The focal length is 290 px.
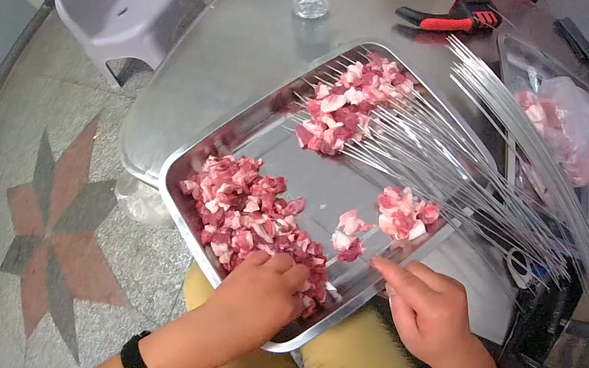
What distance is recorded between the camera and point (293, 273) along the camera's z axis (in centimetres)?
26.3

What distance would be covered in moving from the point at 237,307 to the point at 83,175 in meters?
1.155

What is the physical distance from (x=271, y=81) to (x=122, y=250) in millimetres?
841

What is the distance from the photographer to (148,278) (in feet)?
2.799

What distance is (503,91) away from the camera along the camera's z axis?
12.60 inches

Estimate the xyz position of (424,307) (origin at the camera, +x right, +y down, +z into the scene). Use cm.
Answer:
(10.1, 9.1, 19.3)

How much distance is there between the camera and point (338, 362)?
34.5 centimetres

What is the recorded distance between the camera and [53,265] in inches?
36.45

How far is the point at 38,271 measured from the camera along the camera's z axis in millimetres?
931

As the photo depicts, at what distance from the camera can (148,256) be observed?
0.871 metres

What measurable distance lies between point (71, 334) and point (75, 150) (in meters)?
0.808

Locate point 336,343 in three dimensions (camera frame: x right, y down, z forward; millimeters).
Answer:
(58, 211, 347)

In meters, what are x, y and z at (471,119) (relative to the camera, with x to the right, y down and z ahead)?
(0.280, -0.113, 0.400)

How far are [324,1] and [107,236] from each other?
1.007 metres

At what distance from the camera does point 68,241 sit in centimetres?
94.2

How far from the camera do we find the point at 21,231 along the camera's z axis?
102.4 centimetres
